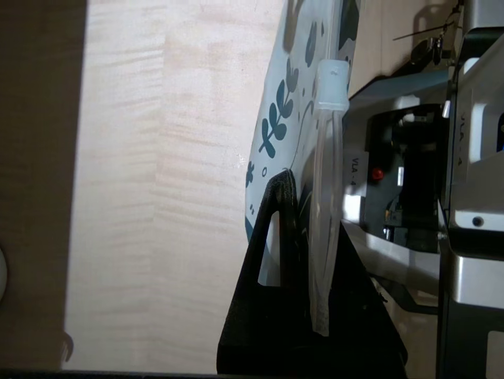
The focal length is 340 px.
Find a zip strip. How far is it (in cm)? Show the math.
Pixel: (320, 220)
Edge pixels: (319, 333), (333, 59)
Size in the image = √((333 − 319)² + (333 − 59)²) = 274 px
Real size ≈ 5.8 cm
Distance from the camera = focal length × real size / size in the image = 340 × 5.8 / 274 = 7.2 cm
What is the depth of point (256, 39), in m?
0.292
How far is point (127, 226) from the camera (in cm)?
30.0
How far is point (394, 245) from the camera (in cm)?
78.3
